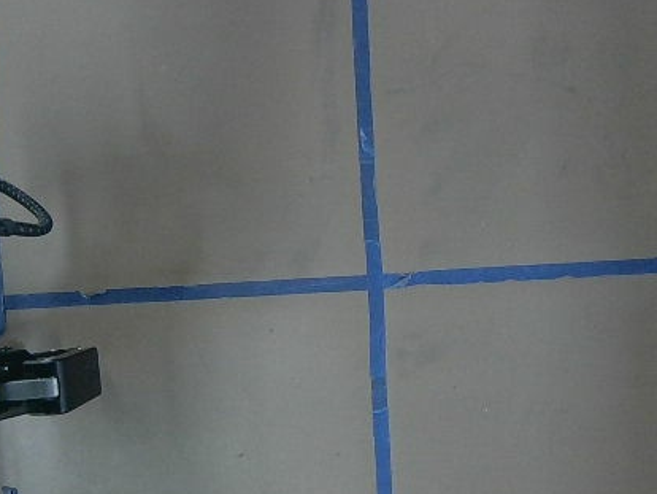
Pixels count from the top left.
Report the depth value at the surface at [278, 159]. Measure in millimeters. Roughly is fine.
470 mm
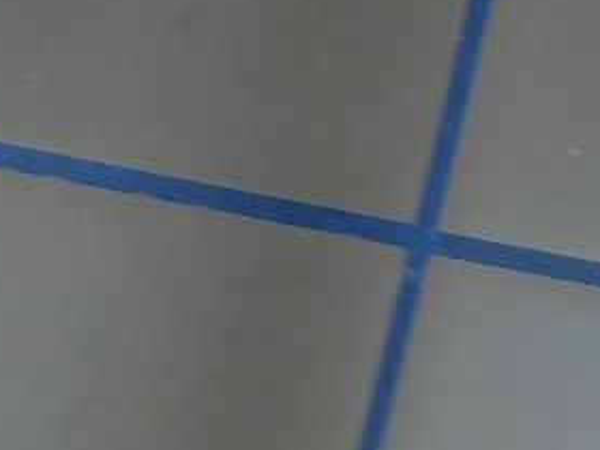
Report the depth value at the surface at [365, 403]. Measure in millimeters. Roughly is fine.
419 mm
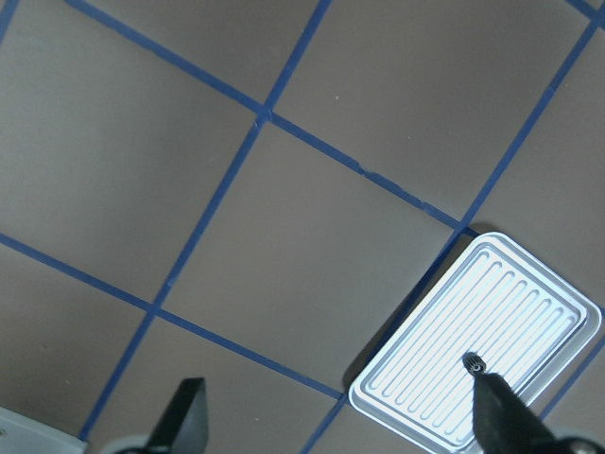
Report the depth value at the surface at [535, 337]. Measure in millimeters. Roughly is fine.
513 mm
